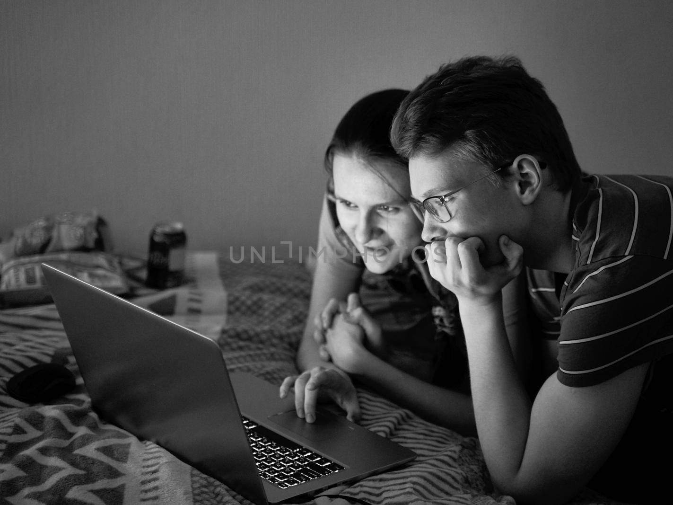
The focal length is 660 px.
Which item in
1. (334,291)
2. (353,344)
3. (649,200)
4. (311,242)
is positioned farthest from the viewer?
(311,242)

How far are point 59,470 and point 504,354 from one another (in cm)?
57

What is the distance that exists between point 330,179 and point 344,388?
1.30 feet

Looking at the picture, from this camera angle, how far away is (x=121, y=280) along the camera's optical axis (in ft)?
5.13

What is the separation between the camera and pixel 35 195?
1968mm

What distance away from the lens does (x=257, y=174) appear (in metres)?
2.12

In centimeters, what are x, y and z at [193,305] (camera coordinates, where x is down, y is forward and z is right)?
(12, 149, -33)

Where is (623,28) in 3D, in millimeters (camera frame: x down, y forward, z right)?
(-625, 1838, 801)

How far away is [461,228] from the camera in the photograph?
2.82 ft

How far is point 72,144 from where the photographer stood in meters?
1.97

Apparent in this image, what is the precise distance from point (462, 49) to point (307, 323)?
1061 millimetres

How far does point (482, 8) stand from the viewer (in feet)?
6.33

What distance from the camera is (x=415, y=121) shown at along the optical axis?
874mm

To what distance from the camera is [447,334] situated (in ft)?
3.92

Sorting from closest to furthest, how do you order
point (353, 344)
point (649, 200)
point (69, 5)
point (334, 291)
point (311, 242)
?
point (649, 200), point (353, 344), point (334, 291), point (69, 5), point (311, 242)

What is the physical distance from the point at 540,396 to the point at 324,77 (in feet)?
4.78

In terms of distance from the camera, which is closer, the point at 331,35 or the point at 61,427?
the point at 61,427

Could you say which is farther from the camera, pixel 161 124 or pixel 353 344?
pixel 161 124

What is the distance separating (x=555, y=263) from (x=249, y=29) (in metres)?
1.40

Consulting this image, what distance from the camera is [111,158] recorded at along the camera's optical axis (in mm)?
2018

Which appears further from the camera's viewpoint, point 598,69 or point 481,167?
point 598,69

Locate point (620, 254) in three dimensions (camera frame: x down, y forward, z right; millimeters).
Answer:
(3, 759, 328)

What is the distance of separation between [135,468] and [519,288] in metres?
0.61
